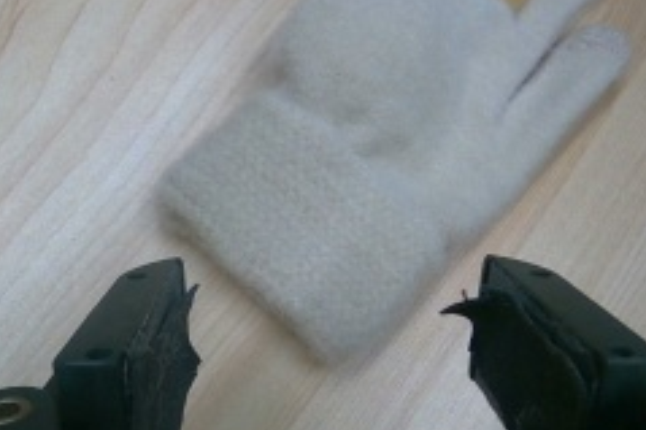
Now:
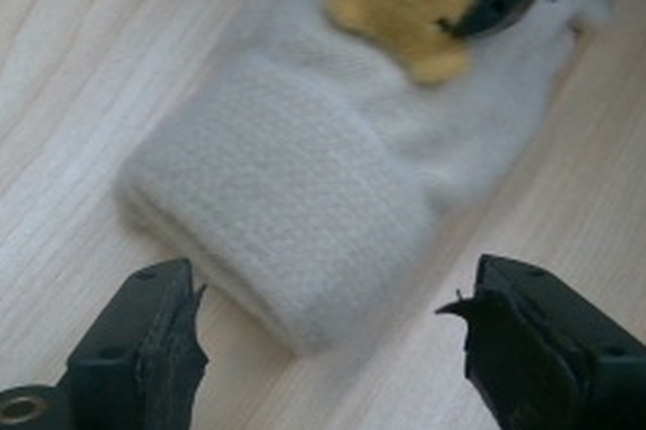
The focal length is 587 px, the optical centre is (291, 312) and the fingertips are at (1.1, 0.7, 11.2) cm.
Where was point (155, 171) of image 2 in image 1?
[182, 190]
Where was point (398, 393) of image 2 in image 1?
[436, 414]
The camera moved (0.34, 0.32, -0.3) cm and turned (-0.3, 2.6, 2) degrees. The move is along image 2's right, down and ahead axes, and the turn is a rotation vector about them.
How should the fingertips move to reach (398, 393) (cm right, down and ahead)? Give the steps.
Same point in image 1: (436, 414)
Lens distortion: small
Without the rotation = (436, 414) rotated by (0.3, -2.6, -2) degrees = (411, 405)
Shift in x = 411 - 398 = 13 px
Pixels from centre = 411 - 291 = 120 px
Depth = (focal length · move right - pixels from centre · move ahead) / shift = (587 · 0.34 - 120 · (-0.3)) / 13 = (199.58 - (-36)) / 13 = 235.58 / 13 = 18.1 cm
Right of the camera = (x - centre x) · depth / focal length = (398 - 291) · 18.1 / 587 = 3.3 cm
Down from the camera = (y - centre y) · depth / focal length = (393 - 312) · 18.1 / 587 = 2.5 cm
From the fingertips = (right, down, depth) - fingertips = (3.3, 2.5, 18.1) - (1.1, 0.7, 11.2) = (2.2, 1.8, 6.9) cm
Between the fingers? no
